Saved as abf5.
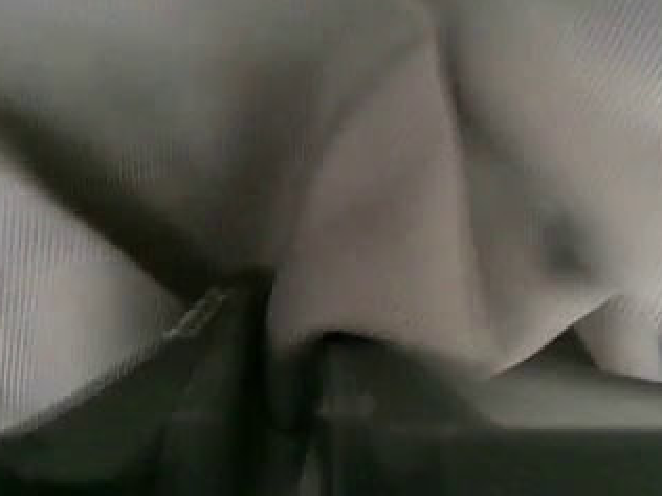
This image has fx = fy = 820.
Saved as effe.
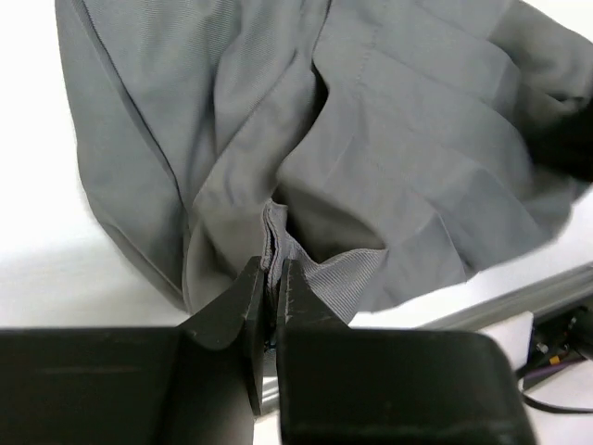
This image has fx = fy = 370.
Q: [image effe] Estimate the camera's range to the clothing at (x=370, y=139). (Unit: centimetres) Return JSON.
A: {"estimate_cm": 24.3}
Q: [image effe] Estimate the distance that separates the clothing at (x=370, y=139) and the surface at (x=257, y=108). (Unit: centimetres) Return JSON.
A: {"estimate_cm": 7.8}
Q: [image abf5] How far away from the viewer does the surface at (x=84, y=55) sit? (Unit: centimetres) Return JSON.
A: {"estimate_cm": 12.1}
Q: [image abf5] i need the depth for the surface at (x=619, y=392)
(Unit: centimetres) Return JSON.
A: {"estimate_cm": 14.7}
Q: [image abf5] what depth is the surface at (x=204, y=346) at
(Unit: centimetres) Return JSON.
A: {"estimate_cm": 10.6}
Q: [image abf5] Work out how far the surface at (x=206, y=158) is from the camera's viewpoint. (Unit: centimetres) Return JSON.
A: {"estimate_cm": 13.0}
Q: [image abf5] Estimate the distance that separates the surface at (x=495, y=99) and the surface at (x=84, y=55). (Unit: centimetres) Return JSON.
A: {"estimate_cm": 6.2}
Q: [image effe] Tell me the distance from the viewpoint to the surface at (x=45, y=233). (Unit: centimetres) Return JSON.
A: {"estimate_cm": 21.6}
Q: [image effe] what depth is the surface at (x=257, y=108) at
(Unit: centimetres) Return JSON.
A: {"estimate_cm": 21.9}
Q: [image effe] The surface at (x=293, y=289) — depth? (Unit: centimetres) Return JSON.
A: {"estimate_cm": 10.6}
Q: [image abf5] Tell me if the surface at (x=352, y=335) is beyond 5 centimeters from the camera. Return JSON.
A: {"estimate": true}
